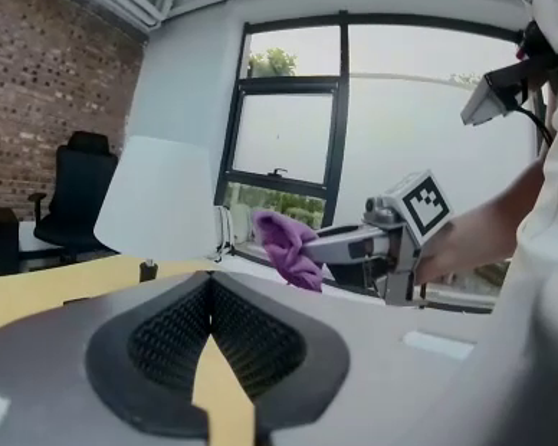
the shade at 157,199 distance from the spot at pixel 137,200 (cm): 3
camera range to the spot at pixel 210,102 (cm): 151
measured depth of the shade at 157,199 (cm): 27
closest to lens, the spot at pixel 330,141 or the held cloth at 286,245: held cloth at 286,245
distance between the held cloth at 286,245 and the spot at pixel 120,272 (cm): 53
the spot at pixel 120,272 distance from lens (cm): 52
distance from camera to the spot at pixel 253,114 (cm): 169
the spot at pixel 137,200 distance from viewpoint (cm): 26
